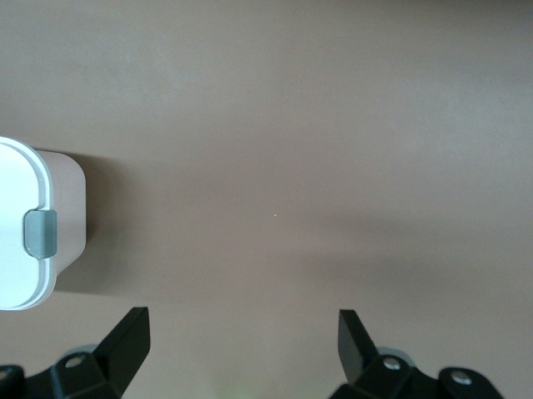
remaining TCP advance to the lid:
25.6 cm
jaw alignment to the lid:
Left 29.9 cm, up 0.6 cm
